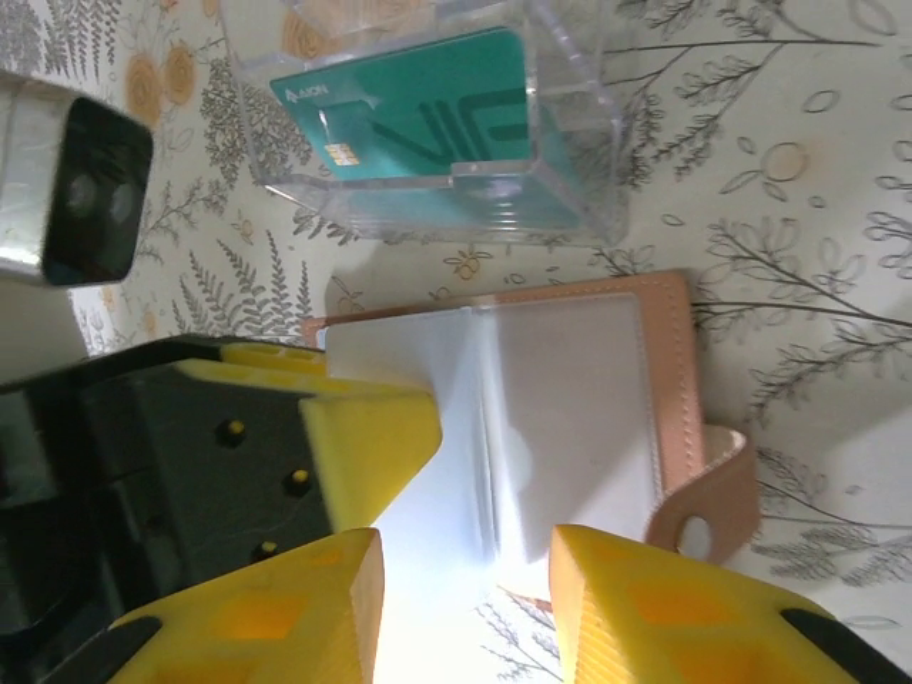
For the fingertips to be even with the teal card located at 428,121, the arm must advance 9 cm.
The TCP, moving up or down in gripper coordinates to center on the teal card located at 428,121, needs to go 6 cm up.
